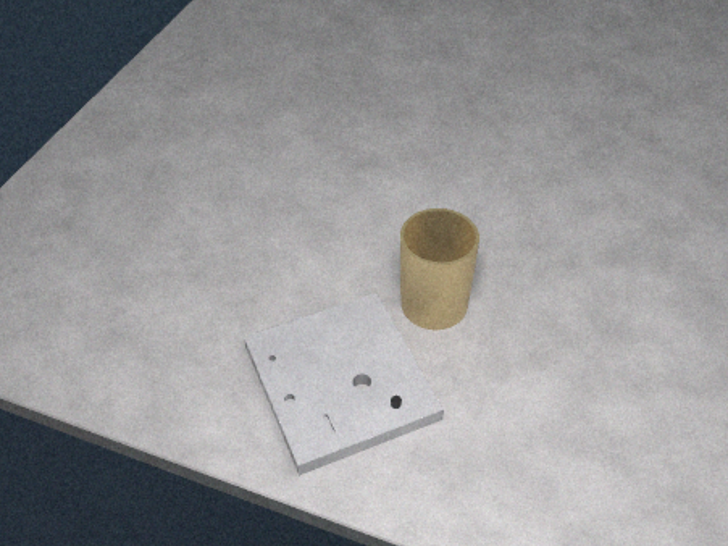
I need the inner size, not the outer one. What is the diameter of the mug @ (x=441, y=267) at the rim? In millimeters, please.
approximately 78 mm
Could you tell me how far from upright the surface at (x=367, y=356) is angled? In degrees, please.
approximately 90°
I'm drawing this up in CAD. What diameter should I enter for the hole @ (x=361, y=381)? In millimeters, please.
approximately 20 mm
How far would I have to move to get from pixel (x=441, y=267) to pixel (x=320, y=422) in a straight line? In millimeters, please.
approximately 204 mm
